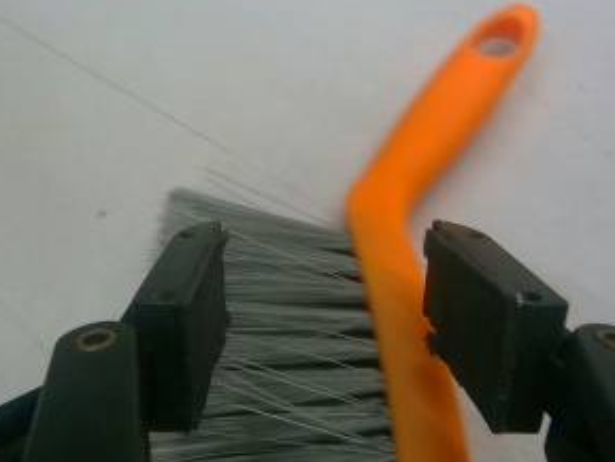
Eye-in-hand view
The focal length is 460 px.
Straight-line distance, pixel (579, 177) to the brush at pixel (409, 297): 3 in.
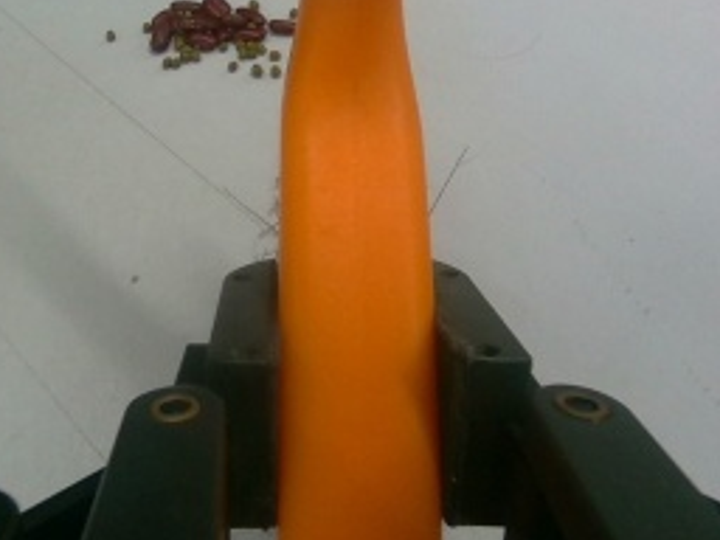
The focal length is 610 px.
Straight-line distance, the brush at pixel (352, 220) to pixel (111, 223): 6 in.
